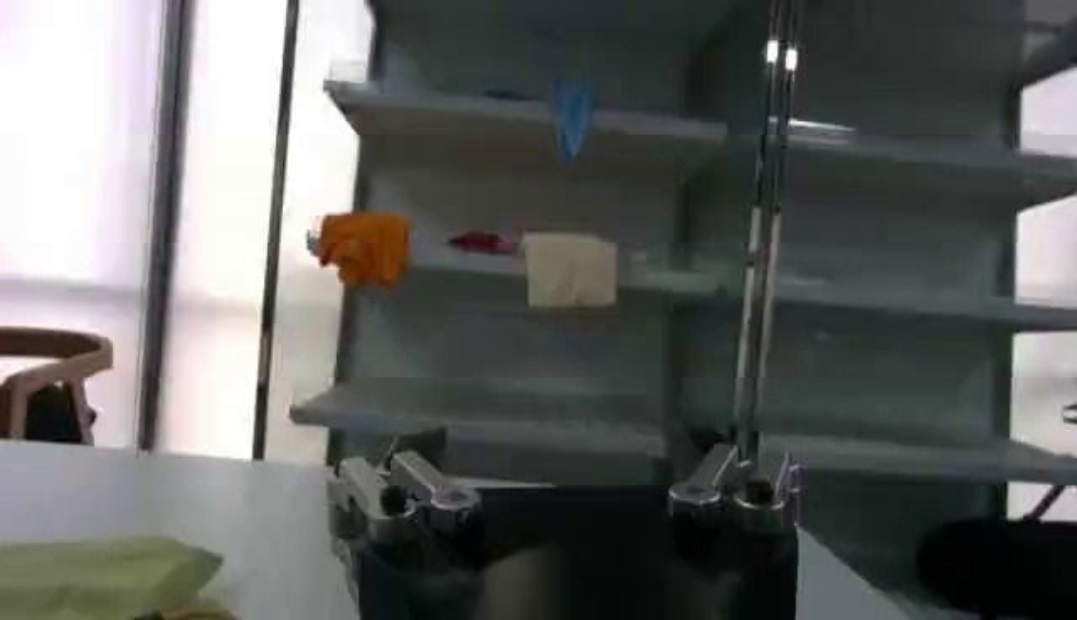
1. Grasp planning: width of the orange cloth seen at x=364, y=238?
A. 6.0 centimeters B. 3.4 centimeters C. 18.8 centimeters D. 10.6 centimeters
C
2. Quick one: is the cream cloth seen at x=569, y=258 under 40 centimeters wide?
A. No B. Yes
B
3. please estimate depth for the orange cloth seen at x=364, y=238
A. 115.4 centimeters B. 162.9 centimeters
A
